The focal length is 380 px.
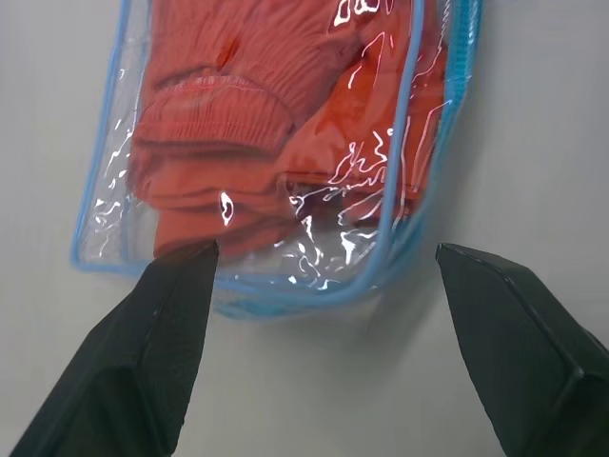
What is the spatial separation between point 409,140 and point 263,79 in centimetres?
6.6

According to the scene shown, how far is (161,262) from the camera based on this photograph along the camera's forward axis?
0.260 ft

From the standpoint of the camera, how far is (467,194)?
4.95 inches

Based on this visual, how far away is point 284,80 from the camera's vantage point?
0.474 feet

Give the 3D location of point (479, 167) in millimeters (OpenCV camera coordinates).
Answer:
(58, -21, 125)

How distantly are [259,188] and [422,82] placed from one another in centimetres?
6.9

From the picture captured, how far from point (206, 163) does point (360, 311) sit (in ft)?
0.290

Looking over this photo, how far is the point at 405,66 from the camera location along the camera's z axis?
0.119m

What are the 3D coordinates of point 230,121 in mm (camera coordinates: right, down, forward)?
(-30, -44, 151)

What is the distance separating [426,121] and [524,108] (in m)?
0.033

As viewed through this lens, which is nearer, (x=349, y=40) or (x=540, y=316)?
(x=540, y=316)

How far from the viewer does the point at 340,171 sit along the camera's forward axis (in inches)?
5.05

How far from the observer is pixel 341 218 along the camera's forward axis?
13.3 centimetres

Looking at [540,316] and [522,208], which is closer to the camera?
[540,316]

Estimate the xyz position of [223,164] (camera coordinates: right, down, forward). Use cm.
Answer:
(-3.4, -2.8, 15.6)

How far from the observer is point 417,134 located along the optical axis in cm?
11.9

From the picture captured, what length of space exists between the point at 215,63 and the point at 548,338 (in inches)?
6.23

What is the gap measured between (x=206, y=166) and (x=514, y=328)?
13.0cm

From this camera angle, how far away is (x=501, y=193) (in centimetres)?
12.3

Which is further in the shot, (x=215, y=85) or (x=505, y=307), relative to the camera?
(x=215, y=85)

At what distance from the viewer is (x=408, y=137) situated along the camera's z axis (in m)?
0.119
